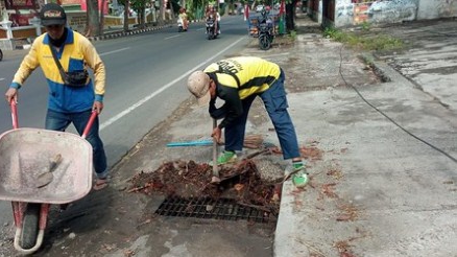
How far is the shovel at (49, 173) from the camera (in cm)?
336.3
